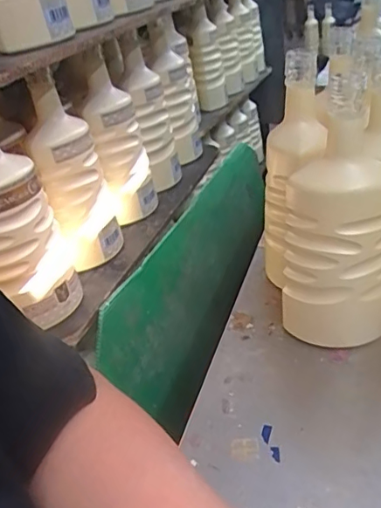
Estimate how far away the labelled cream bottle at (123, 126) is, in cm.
71.0
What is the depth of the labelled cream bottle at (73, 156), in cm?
63.9
